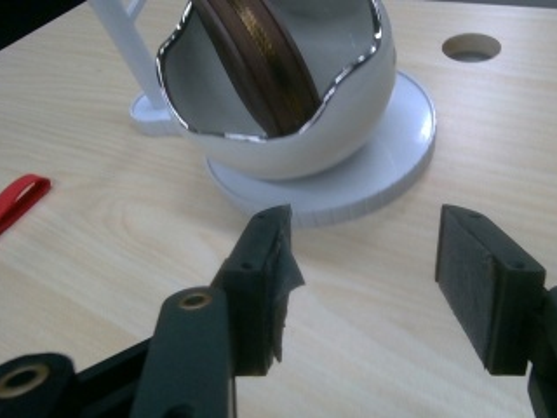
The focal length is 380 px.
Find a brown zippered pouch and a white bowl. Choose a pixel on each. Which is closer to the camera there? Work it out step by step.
Brown zippered pouch: pixel (258, 49), depth ≈ 16.4 cm
White bowl: pixel (340, 28), depth ≈ 21.8 cm
Comparison: 16.4 < 21.8
Closer: brown zippered pouch
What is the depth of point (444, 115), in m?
0.276
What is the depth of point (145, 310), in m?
0.214
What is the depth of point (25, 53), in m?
0.452
